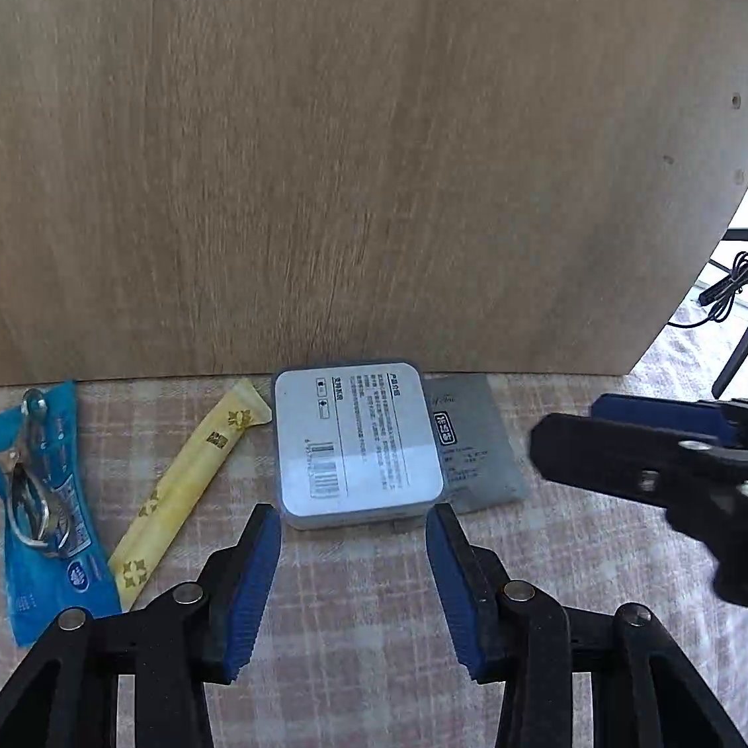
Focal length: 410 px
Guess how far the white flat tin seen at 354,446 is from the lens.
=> The depth is 6.0 inches.
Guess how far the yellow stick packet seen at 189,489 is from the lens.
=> The depth is 6.0 inches.
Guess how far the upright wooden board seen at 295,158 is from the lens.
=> The depth is 4.4 inches.
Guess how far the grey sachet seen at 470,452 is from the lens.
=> The depth is 7.3 inches.
